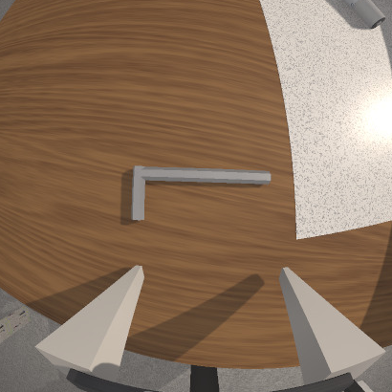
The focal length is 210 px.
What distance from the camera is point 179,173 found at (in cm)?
12.1

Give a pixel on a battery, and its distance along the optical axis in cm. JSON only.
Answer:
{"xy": [363, 7], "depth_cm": 10.4}

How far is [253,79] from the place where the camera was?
0.13 metres

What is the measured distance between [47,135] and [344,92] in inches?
9.15

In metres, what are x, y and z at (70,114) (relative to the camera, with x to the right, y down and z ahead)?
(-0.093, -0.058, 0.129)

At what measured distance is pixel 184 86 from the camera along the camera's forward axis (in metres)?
0.13

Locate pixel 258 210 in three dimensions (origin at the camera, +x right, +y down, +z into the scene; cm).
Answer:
(3.8, 0.9, 12.7)

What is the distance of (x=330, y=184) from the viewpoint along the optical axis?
0.412 ft

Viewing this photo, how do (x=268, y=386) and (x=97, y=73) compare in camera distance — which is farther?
(x=268, y=386)

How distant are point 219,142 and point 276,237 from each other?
0.07 metres

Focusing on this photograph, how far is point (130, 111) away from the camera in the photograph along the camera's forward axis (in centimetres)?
12.8

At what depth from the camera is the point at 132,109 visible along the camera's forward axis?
5.04 inches

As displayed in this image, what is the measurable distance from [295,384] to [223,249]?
1.78m

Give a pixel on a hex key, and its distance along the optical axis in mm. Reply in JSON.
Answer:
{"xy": [188, 177], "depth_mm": 121}

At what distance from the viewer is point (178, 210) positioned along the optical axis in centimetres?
12.8

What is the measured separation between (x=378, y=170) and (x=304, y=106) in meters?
0.08

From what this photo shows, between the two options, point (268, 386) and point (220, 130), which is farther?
point (268, 386)

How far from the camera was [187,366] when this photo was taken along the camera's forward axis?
1027 mm
